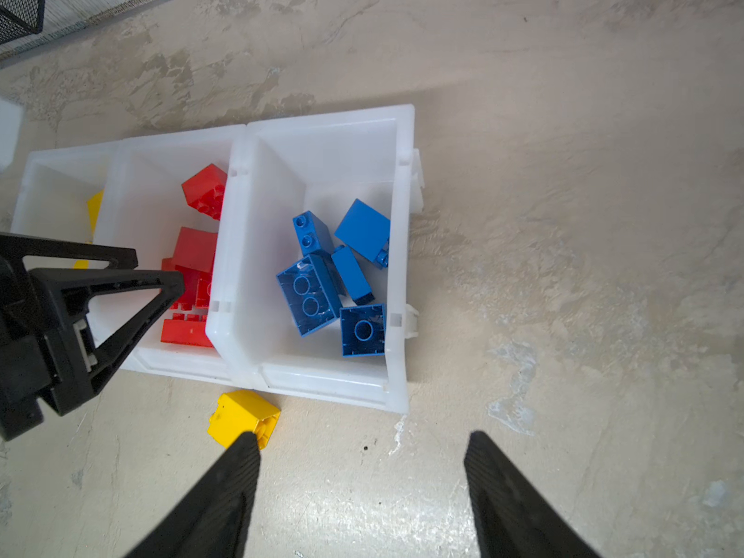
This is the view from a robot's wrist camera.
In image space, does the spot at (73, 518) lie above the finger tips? No.
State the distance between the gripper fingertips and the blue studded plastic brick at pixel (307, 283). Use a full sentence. The blue studded plastic brick at pixel (307, 283) lies roughly 6.0 inches from the fingertips.
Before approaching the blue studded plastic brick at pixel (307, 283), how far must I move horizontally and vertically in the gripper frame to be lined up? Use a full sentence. In gripper coordinates, pointing the fingers straight at the blue studded plastic brick at pixel (307, 283) calls for a shift of 1.7 inches to the left and 0.8 inches down.
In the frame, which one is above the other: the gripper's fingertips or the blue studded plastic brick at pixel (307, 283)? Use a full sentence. The blue studded plastic brick at pixel (307, 283) appears above the gripper's fingertips in the frame.
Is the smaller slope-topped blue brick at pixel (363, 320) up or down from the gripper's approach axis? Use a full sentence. In the gripper frame, pointing straight at the smaller slope-topped blue brick at pixel (363, 320) requires the gripper to move down.
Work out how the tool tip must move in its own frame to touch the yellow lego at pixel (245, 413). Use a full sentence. In the gripper's own frame, the offset from the fingertips to the yellow lego at pixel (245, 413) is 3.6 inches to the left, 4.3 inches down and 4.3 inches forward.
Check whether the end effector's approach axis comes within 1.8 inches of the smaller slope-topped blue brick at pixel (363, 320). Yes
